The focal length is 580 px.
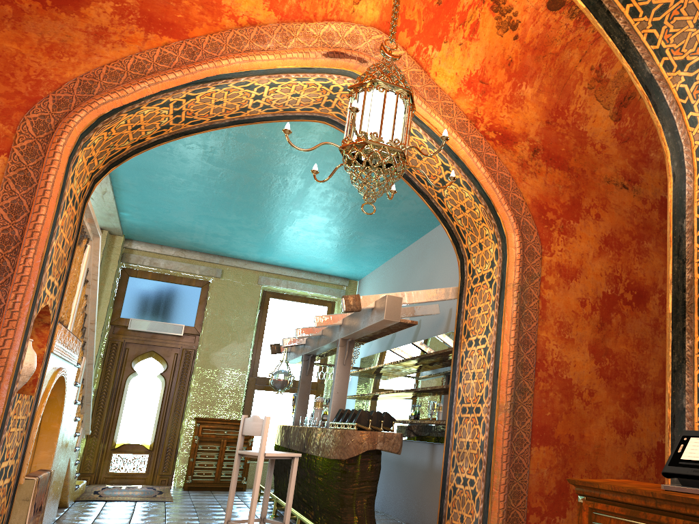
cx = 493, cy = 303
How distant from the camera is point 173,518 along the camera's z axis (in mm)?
7368

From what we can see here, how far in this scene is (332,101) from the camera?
225 inches

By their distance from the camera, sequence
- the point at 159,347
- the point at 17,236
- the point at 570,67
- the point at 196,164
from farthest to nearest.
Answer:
1. the point at 159,347
2. the point at 196,164
3. the point at 570,67
4. the point at 17,236

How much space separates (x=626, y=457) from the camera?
5.95 meters

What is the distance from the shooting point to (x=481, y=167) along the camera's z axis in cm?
556

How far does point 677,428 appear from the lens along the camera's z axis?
345cm

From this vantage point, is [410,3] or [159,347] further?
[159,347]

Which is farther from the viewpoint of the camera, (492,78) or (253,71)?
(492,78)

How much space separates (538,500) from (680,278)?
2.73m

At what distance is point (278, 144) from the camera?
22.4ft

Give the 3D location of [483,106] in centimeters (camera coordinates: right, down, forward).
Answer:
(-9, -195, 574)

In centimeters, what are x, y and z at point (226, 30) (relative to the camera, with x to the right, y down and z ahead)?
(-215, -219, 465)

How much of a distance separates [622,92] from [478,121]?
1.69m

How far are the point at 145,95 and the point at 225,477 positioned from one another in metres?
8.16

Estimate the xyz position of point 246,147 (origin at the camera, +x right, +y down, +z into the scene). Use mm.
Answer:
(-2927, -1867, 6929)

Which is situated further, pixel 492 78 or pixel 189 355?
pixel 189 355

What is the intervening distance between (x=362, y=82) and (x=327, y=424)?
439cm

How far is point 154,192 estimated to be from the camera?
852 centimetres

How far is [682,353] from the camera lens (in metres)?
3.52

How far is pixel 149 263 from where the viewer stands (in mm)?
10976

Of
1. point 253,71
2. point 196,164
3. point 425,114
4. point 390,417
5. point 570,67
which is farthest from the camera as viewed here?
point 196,164

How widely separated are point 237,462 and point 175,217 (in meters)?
5.17

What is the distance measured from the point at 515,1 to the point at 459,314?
10.3ft
